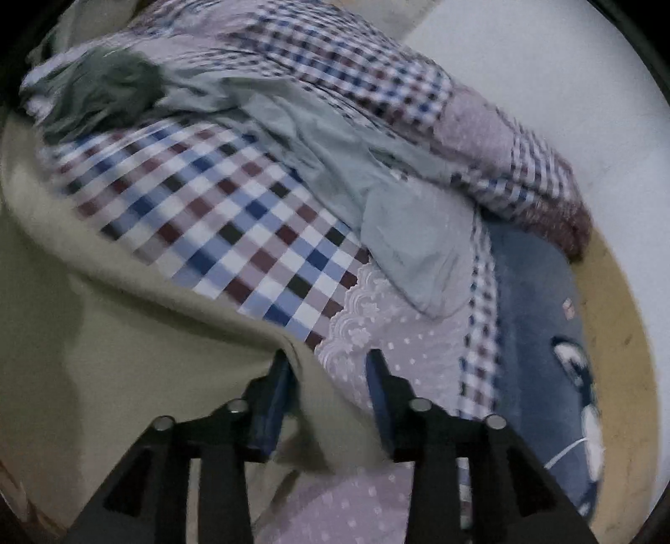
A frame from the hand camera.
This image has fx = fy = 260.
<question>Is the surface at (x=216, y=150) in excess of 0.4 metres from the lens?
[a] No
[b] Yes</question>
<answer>[a]</answer>
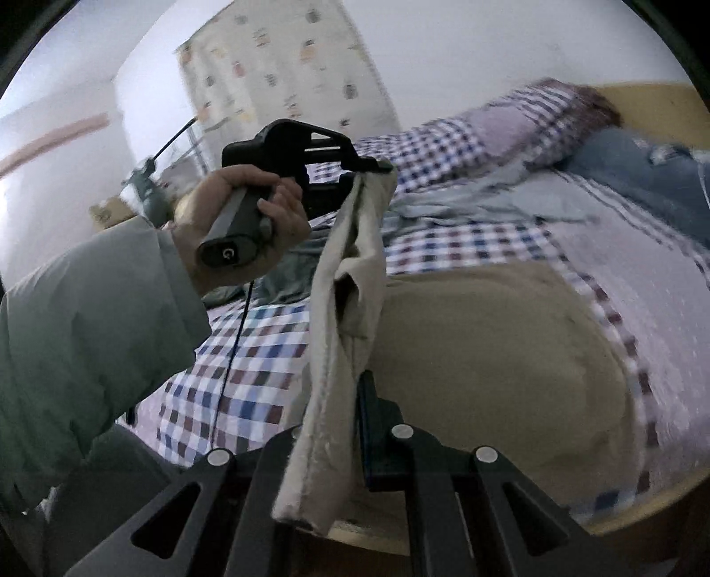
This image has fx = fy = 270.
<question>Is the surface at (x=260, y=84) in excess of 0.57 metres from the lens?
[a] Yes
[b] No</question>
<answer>[a]</answer>
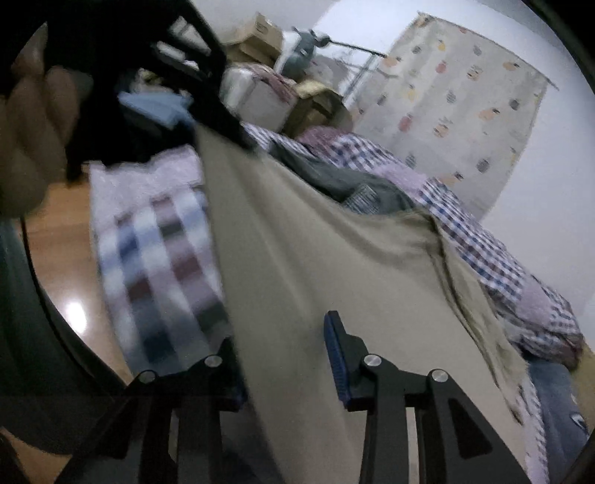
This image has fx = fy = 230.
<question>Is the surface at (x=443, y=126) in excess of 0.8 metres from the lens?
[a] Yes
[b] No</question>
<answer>[a]</answer>
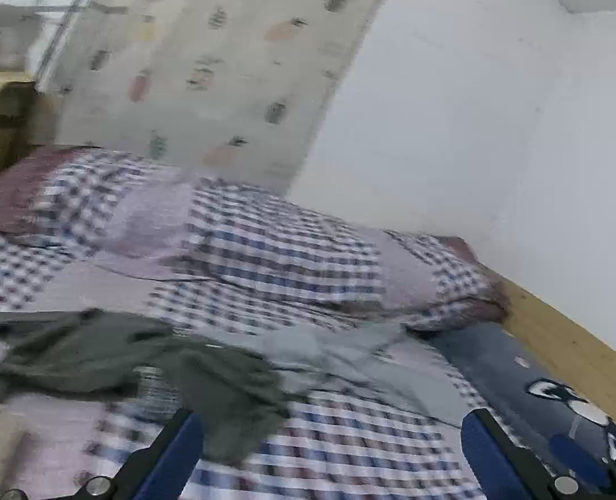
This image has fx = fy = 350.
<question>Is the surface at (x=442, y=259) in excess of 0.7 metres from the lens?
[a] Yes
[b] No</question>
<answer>[a]</answer>
